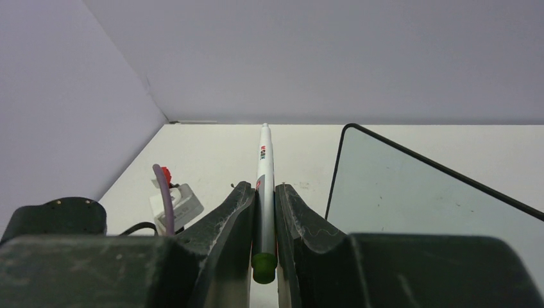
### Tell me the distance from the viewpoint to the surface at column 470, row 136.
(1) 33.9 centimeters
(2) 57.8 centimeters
(2)

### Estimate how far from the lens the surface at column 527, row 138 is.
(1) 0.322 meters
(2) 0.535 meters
(2)

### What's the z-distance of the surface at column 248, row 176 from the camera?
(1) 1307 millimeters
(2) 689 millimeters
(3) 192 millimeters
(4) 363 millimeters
(2)

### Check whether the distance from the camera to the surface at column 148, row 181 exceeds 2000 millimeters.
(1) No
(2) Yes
(1)

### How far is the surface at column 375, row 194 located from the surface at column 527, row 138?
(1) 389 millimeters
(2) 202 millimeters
(1)

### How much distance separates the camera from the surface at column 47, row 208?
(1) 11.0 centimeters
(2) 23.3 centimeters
(2)

